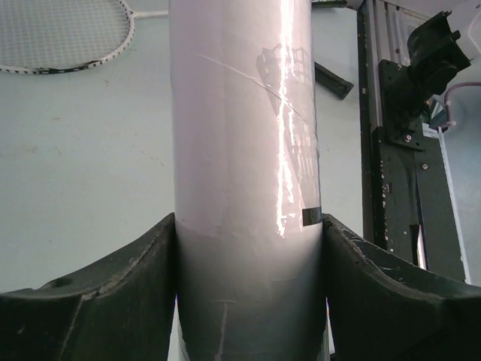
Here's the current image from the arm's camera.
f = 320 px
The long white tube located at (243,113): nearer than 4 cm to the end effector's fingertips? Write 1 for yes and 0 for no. 0
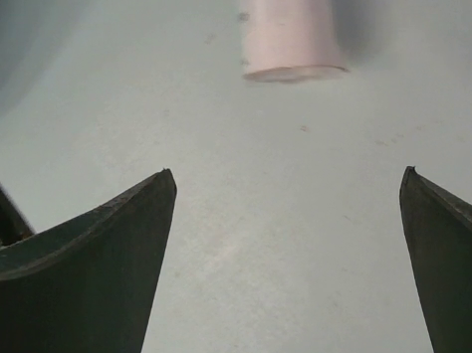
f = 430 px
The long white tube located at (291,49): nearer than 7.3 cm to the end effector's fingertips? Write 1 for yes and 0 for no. 0
